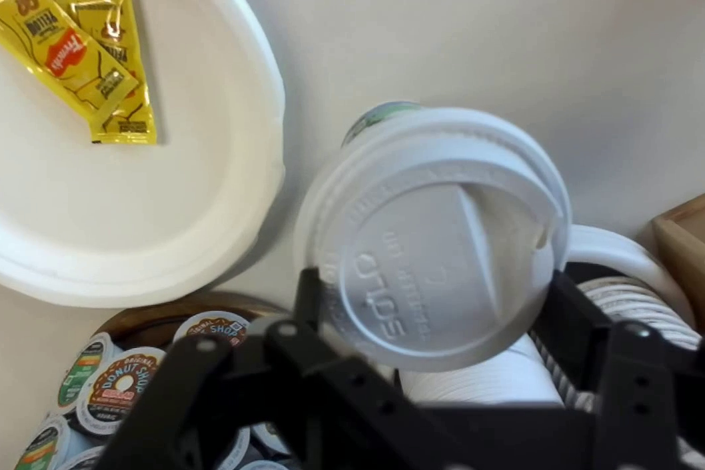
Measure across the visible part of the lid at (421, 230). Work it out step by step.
Real size ≈ 8.3 cm
Edge pixels: (318, 172), (543, 300)
Size in the image = √((543 - 318)² + (300 - 172)²) = 259 px
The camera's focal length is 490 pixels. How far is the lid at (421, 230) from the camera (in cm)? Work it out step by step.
Depth = focal length × real size / size in the image = 490 × 8.3 / 259 = 15.7 cm
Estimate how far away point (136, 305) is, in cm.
30.5
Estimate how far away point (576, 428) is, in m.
0.090
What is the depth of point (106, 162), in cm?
28.0
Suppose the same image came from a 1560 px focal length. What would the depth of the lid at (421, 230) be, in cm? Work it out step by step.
Depth = focal length × real size / size in the image = 1560 × 8.3 / 259 = 50.0 cm
